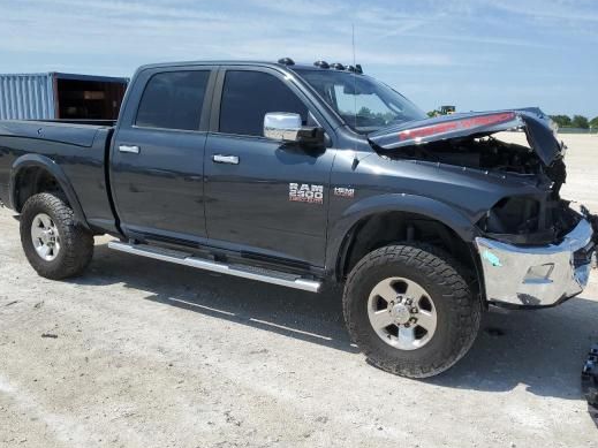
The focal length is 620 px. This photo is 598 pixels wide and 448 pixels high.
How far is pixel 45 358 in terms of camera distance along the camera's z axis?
428 centimetres

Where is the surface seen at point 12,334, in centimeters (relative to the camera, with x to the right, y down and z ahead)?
(-218, 84, 471)

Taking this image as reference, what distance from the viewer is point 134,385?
3.90 m

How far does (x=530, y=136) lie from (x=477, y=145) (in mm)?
670

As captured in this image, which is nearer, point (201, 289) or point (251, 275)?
point (251, 275)

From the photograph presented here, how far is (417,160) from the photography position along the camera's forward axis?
400cm

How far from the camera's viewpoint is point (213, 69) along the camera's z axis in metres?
5.03

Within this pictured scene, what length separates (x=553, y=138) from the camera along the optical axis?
3788 mm

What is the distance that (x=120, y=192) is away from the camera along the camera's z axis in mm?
5422

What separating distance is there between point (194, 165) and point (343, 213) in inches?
55.4

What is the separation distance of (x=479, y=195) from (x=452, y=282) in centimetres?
56

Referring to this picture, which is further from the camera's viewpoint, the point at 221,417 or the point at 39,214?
the point at 39,214

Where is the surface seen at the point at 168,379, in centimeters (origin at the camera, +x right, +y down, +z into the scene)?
(-84, 100, 399)

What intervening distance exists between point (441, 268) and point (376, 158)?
2.80 ft

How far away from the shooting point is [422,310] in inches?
156

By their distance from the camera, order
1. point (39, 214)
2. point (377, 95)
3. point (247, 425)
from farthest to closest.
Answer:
point (39, 214) > point (377, 95) > point (247, 425)

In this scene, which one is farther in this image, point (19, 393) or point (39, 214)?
point (39, 214)

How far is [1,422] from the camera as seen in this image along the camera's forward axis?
11.3 feet

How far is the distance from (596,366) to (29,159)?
528cm

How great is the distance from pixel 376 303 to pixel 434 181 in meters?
0.90

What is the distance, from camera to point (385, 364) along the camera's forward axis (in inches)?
161

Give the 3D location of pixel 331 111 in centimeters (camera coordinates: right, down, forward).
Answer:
(23, -81, 440)

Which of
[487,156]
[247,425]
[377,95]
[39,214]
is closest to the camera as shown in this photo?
[247,425]
